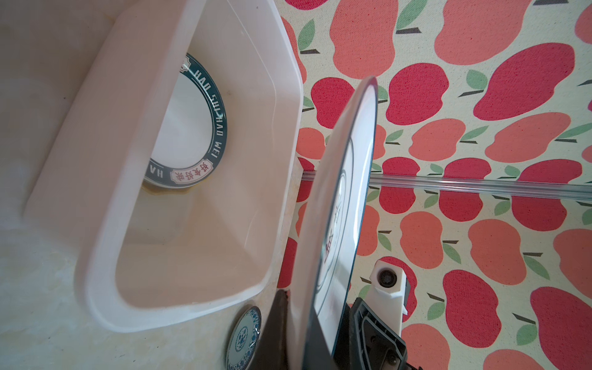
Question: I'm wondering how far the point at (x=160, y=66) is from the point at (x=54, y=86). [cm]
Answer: 17.5

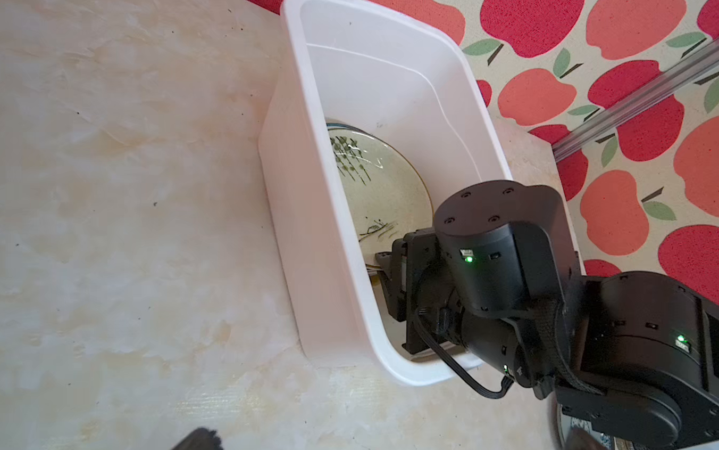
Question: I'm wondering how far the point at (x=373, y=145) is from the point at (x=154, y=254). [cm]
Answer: 27.6

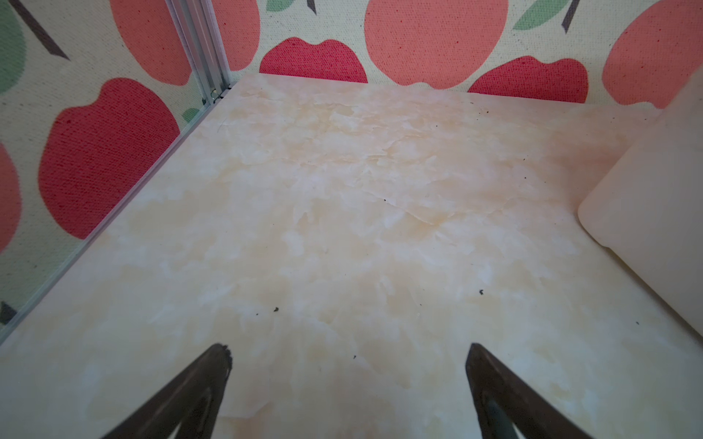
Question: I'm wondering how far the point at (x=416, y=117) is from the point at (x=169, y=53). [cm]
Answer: 34.4

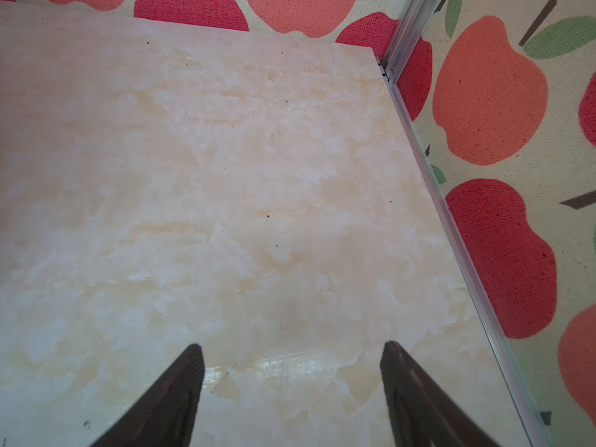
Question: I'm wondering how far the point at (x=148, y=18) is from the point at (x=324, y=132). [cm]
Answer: 34.3

